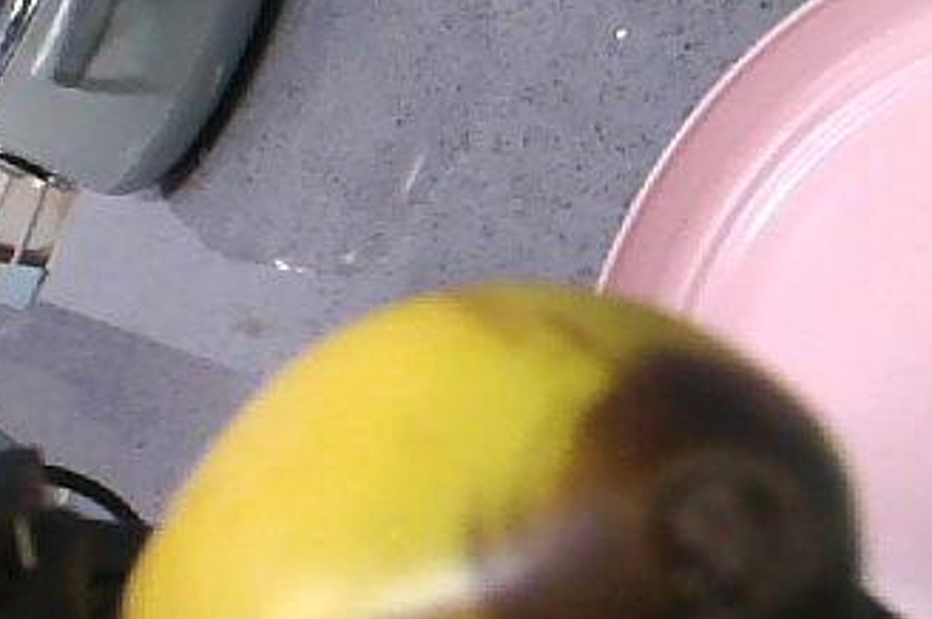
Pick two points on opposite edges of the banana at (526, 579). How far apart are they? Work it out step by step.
Real span ≈ 4.7 cm
Endpoints: (132, 579), (853, 579)
Span in pixels = 853 - 132 = 721 px
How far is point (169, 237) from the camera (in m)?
0.89
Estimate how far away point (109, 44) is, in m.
0.81
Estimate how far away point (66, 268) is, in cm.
110.0
